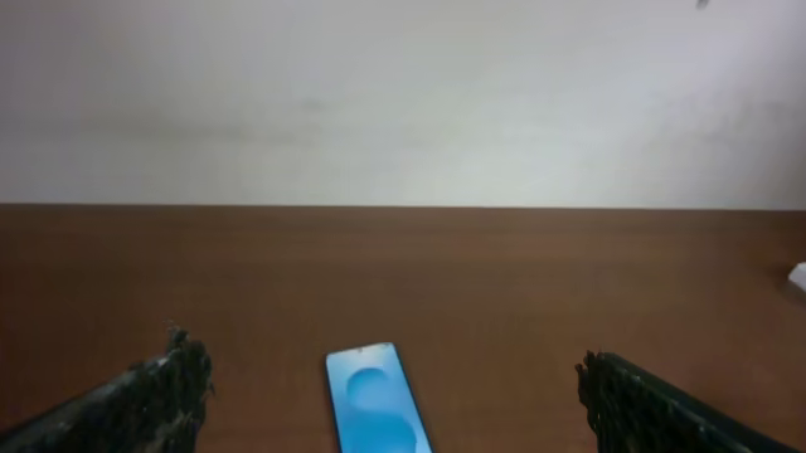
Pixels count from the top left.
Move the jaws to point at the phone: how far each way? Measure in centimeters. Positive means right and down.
[-2.2, 24.3]
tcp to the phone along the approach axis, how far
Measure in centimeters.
17.7
